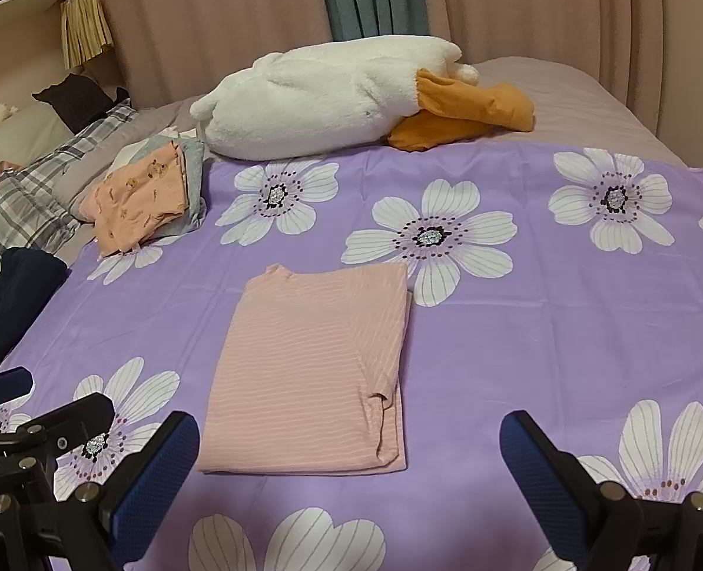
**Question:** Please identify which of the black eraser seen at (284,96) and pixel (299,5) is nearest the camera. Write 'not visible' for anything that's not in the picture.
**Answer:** not visible

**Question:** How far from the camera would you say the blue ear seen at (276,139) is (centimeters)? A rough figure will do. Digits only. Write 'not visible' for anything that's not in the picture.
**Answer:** not visible

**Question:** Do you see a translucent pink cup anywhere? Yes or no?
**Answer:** no

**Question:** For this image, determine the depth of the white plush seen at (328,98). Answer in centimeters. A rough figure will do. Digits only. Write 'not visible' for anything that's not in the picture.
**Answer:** 54

